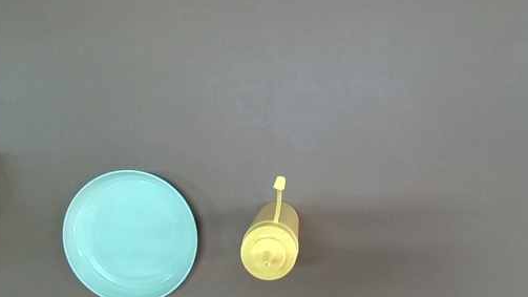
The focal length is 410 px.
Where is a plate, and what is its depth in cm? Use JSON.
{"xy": [129, 226], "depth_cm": 60.2}
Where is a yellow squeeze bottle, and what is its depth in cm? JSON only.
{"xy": [269, 250], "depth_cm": 43.4}
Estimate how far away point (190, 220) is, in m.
0.591
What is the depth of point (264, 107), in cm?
59.5
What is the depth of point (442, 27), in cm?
58.1
